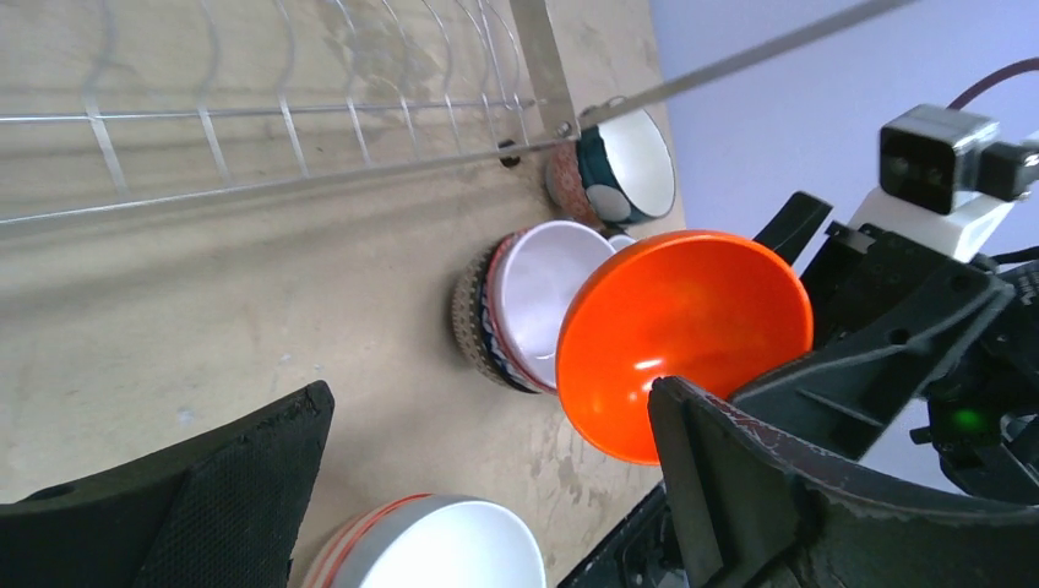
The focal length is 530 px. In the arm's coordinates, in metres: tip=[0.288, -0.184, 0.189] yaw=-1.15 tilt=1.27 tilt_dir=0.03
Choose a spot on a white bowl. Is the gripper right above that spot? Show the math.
White bowl: at (434, 542)
Where the gripper would land: (223, 405)
Error right in the picture ≈ 0.068 m
Error up in the picture ≈ -0.061 m
Picture right, in the arm's axes = (cos(yaw), sin(yaw)) = (cos(-1.15), sin(-1.15)) = (0.408, -0.913)
Picture up, in the arm's axes = (-sin(yaw), cos(yaw)) = (0.913, 0.408)
Move = error right × picture right + error up × picture up = 0.068 × (0.408, -0.913) + (-0.061) × (0.913, 0.408) = (-0.028, -0.087) m
Goal = tip + move = (0.288, -0.184) + (-0.028, -0.087) = (0.260, -0.271) m
Length of the move = √((-0.028)² + (-0.087)²) = 0.091 m
Lined up (within 0.02 m)? 0.091 ≥ 0.02, so no
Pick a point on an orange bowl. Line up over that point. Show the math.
Orange bowl: at (690, 309)
Where the gripper would land: (223, 405)
Error right in the picture ≈ 0.111 m
Error up in the picture ≈ 0.041 m
Picture right, in the arm's axes = (cos(yaw), sin(yaw)) = (cos(-1.15), sin(-1.15)) = (0.408, -0.913)
Picture up, in the arm's axes = (-sin(yaw), cos(yaw)) = (0.913, 0.408)
Move = error right × picture right + error up × picture up = 0.111 × (0.408, -0.913) + 0.041 × (0.913, 0.408) = (0.083, -0.085) m
Goal = tip + move = (0.288, -0.184) + (0.083, -0.085) = (0.371, -0.269) m
Length of the move = √(0.083² + (-0.085)²) = 0.119 m
Already lined up (within 0.02 m)? 0.119 ≥ 0.02, so no
